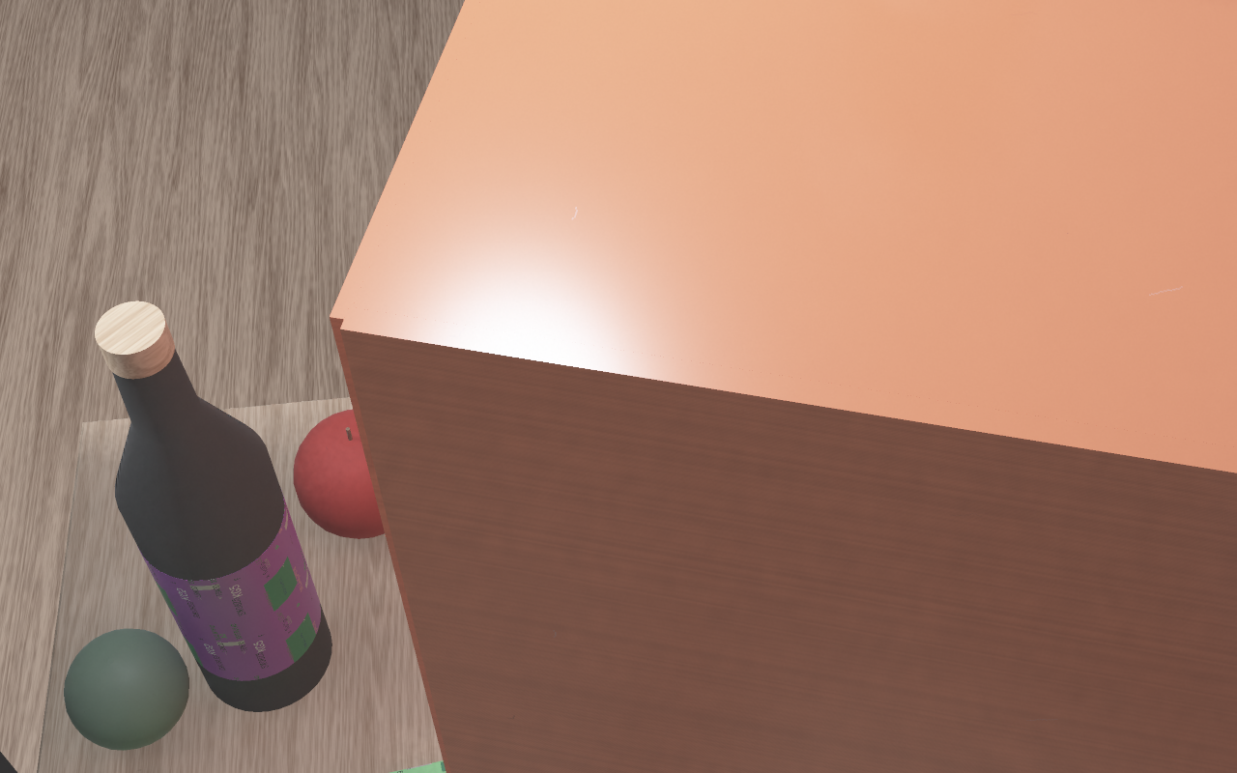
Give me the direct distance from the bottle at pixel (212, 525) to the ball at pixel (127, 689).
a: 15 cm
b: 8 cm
a
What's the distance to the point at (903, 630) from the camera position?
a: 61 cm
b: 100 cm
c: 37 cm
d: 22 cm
c
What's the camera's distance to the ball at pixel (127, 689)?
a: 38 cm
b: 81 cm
b
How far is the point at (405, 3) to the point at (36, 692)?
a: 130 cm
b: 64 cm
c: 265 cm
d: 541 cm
a
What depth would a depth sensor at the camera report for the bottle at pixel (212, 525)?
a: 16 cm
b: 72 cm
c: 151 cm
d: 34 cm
b
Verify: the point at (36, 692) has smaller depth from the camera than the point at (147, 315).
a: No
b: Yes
a
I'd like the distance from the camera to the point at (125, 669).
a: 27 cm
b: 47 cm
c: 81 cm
c
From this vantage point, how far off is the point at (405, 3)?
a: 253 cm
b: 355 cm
a
